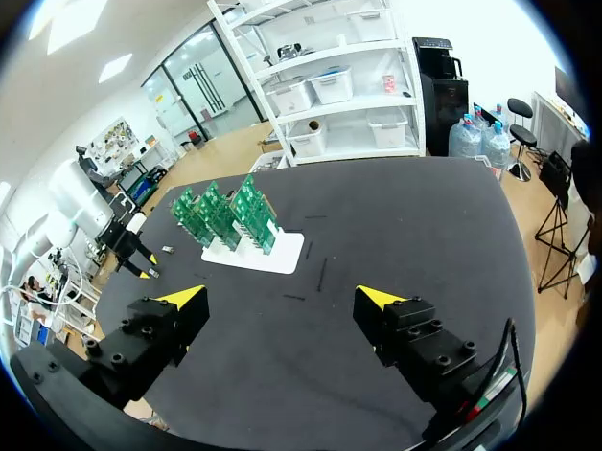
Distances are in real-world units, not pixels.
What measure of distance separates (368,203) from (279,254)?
189 mm

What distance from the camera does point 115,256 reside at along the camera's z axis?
0.32 metres

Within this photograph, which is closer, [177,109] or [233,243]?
[233,243]

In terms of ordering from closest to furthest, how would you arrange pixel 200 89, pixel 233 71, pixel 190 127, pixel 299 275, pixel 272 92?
pixel 299 275 < pixel 272 92 < pixel 233 71 < pixel 200 89 < pixel 190 127

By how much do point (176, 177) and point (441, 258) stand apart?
12.519 ft

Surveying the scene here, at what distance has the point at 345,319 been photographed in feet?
0.81

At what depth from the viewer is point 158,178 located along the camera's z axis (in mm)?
3375

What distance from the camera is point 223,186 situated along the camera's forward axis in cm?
59.8

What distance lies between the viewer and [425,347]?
1.93 inches

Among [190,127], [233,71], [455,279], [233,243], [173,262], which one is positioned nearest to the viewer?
[455,279]

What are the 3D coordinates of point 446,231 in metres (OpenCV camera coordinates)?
(0.238, 0.012, 0.268)

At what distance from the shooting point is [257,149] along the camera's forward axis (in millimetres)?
2514

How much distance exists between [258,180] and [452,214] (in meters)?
0.48

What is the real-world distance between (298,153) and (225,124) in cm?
278.5

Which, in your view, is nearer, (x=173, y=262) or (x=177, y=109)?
(x=173, y=262)

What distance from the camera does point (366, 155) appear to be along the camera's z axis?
57.63 inches

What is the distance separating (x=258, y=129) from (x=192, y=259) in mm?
3175

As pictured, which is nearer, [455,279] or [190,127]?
[455,279]

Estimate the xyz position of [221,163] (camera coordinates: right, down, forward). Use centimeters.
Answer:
(-113.1, -89.6, 265.6)

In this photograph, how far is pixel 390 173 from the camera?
1.290 feet

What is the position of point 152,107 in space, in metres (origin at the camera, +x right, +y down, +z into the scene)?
(-3.451, -2.777, 3.195)

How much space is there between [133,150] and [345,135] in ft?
14.04

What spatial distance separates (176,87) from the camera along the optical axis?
2.85 m
